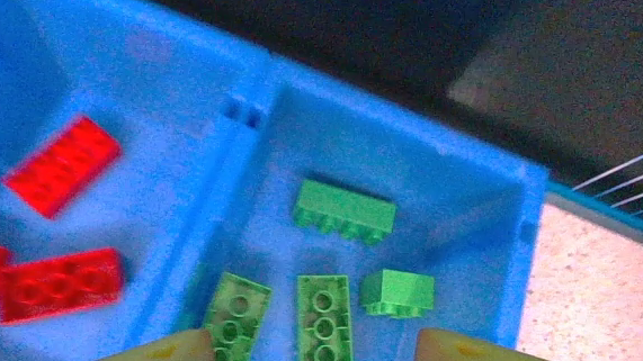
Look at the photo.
1. If I want a cropped picture showing the green lego located at (241, 300) without the red square block located at (59, 171), should I cut from the left or right side?
Left
2. If I nudge the green block located at (323, 298) closer to the red square block located at (59, 171), which way does it travel in the photo, left or right?
Left
3. Turn the image a quarter turn counterclockwise. Which of the red square block located at (59, 171) or the green block located at (323, 298) would then be further left?
The red square block
